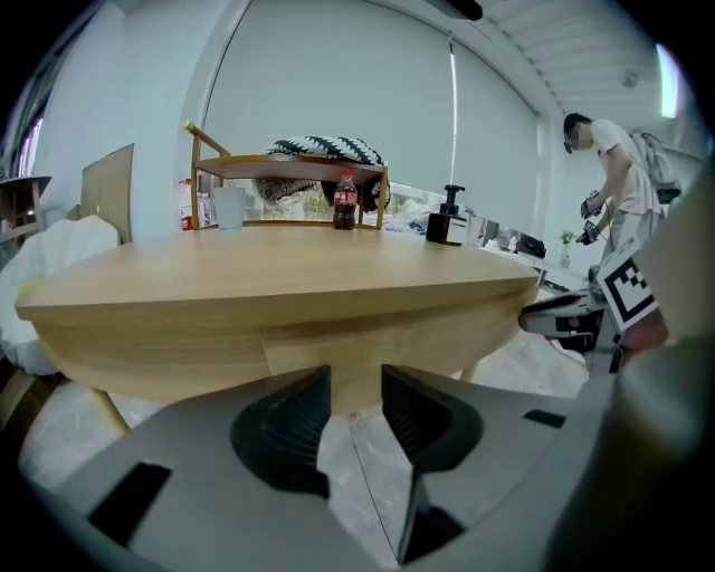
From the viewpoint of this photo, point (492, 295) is 5.2 inches away.
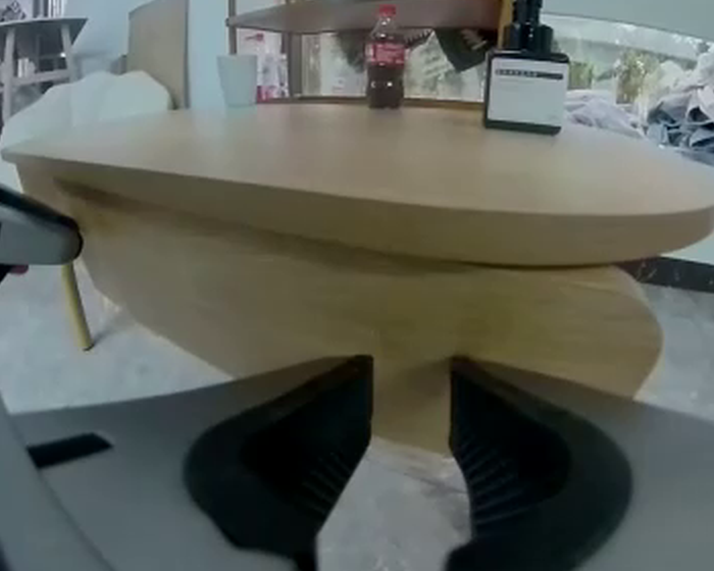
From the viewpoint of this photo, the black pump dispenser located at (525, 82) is 7.1 inches away.
